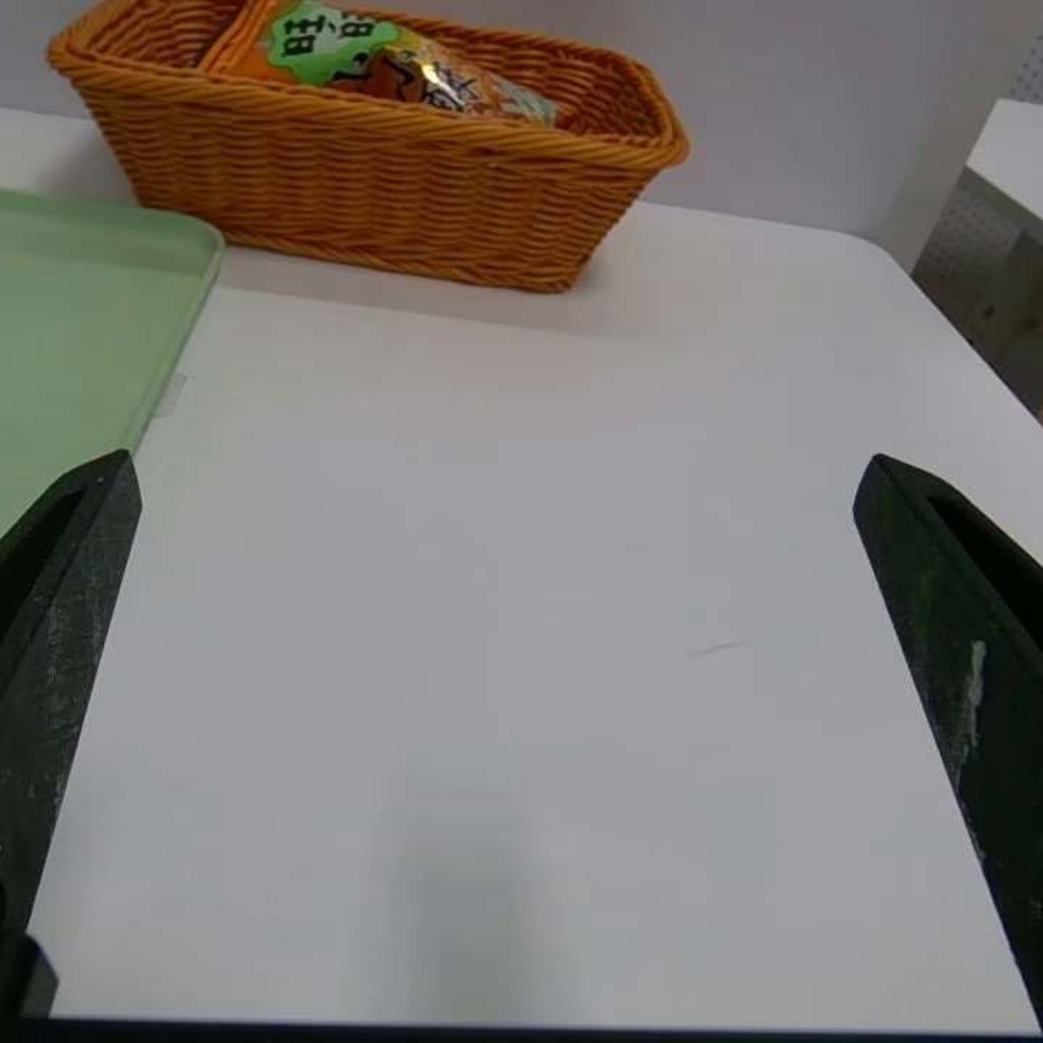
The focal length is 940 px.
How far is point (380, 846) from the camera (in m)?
0.227
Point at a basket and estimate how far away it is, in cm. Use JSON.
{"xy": [331, 176], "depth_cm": 43.2}
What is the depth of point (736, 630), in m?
0.303
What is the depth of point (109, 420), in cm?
34.0
